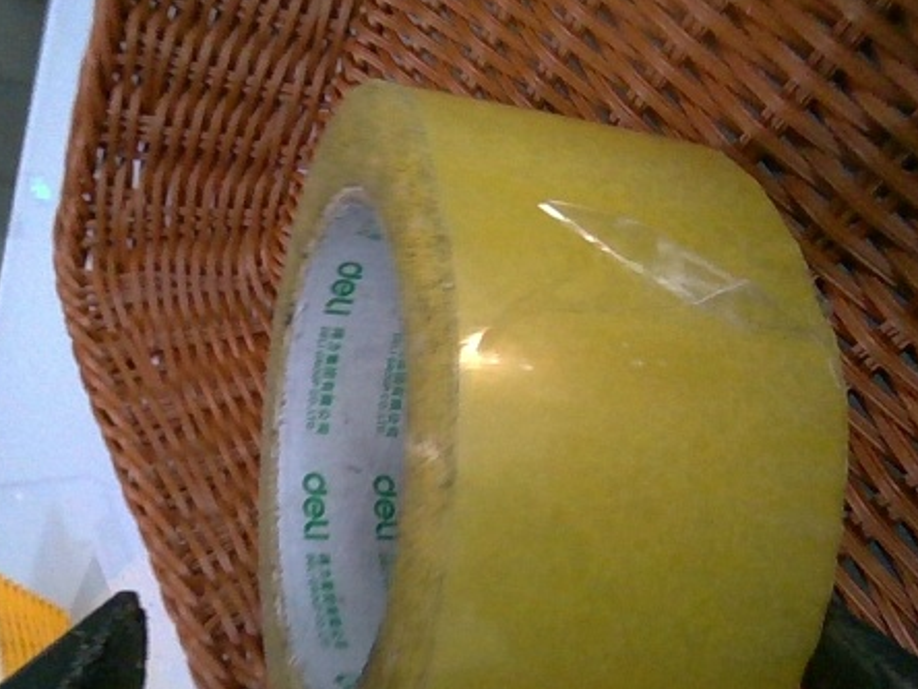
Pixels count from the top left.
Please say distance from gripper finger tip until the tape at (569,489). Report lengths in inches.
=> Around 1.1 in
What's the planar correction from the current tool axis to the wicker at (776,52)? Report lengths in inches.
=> 2.0 in to the right, 2.2 in up
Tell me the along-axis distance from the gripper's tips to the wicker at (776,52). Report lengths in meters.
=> Around 0.069 m
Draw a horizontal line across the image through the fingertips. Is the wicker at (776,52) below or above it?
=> Above
